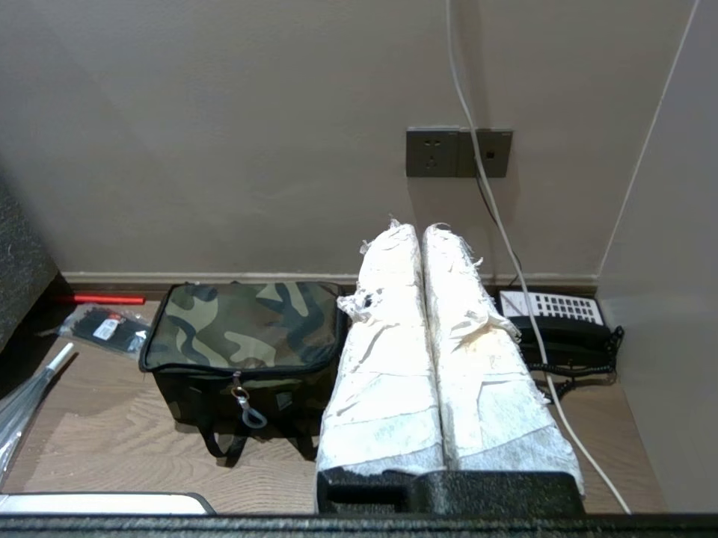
Input: Not the pixel distance, the real one: how far is the spot at pixel (x=135, y=231) from the spot at pixel (x=228, y=53), in centimetres?
Output: About 44.4 cm
Input: Nearer to camera: the spot at pixel (x=682, y=279), or the spot at pixel (x=123, y=290)?
Output: The spot at pixel (x=682, y=279)
Input: Please report the distance between the lens and the spot at pixel (x=135, y=231). (Unit: centimetres)
Output: About 99.2 cm
Input: What's the distance from my viewpoint to the spot at pixel (x=54, y=326), in centimetres?
Output: About 107.3 cm
Input: I'd like the distance from the camera to the spot at pixel (x=647, y=145). (Unit: centimetres)
Output: About 79.0 cm
Input: what depth is the spot at pixel (x=228, y=53) at
(Unit: centimetres)
Output: About 73.1 cm
